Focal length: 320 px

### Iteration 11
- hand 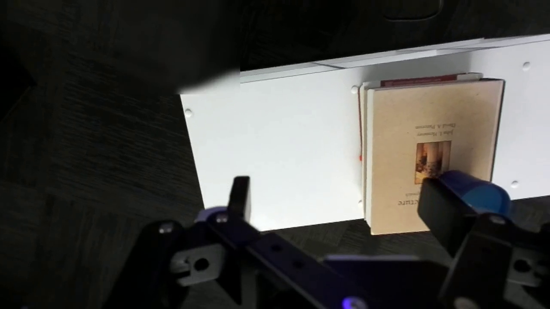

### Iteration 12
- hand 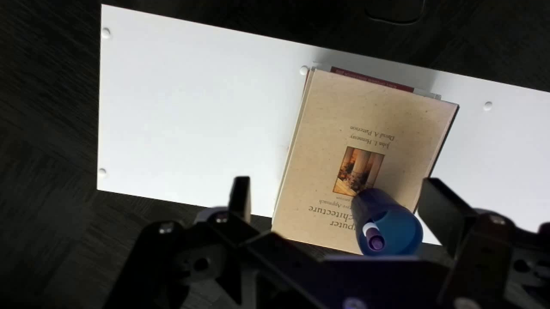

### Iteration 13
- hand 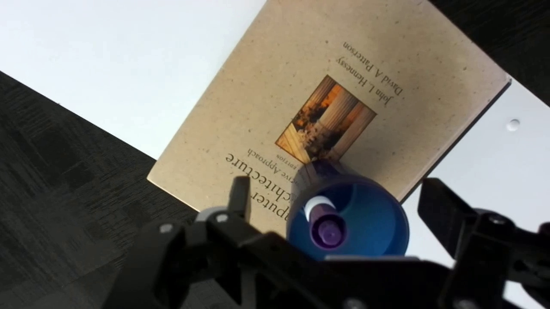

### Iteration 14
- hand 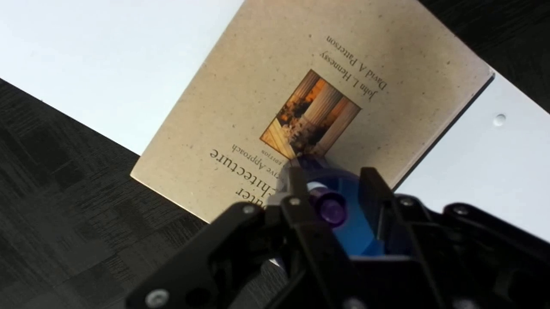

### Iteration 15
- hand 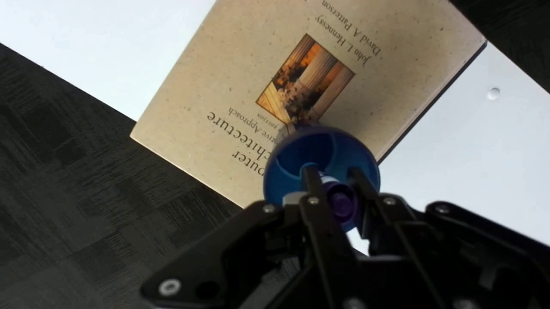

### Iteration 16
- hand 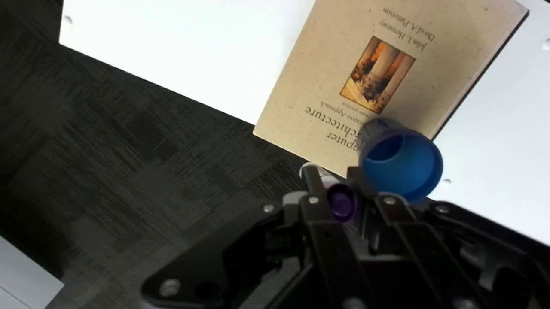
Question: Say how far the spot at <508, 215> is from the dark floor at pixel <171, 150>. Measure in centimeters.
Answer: 103.0

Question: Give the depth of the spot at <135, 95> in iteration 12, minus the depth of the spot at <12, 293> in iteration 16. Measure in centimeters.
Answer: -74.5

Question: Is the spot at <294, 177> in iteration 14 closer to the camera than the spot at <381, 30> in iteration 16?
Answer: yes

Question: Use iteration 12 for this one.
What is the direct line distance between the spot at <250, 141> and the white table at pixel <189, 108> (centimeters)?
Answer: 10.9

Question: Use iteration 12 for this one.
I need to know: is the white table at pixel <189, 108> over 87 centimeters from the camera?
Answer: no

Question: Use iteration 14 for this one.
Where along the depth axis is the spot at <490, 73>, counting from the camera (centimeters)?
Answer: 25.1

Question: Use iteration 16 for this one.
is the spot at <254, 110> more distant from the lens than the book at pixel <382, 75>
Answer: yes

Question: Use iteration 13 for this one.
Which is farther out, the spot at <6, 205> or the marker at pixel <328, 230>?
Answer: spot at <6, 205>

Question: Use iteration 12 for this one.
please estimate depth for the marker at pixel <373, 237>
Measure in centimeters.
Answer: 32.7

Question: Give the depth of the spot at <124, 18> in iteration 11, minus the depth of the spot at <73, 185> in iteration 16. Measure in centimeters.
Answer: -18.7

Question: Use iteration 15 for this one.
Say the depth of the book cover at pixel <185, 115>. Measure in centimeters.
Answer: 26.3

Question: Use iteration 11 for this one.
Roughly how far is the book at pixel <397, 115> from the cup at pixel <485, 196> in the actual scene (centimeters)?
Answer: 16.4

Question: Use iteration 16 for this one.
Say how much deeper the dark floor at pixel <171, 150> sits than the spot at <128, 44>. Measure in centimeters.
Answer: 74.8

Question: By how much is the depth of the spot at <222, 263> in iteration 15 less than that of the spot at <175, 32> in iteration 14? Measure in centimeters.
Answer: 22.7

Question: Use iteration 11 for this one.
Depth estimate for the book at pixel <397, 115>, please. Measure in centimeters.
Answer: 47.2

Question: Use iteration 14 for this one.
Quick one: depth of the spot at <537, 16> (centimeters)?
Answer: 92.4

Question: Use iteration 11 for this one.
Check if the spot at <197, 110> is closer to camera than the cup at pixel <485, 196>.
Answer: no

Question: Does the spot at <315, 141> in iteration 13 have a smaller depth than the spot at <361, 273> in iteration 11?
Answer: no

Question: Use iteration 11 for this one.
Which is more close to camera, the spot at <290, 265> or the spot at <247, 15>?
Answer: spot at <290, 265>

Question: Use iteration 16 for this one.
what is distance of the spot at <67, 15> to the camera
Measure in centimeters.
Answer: 42.7

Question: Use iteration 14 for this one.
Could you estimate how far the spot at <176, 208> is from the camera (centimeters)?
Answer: 103.0

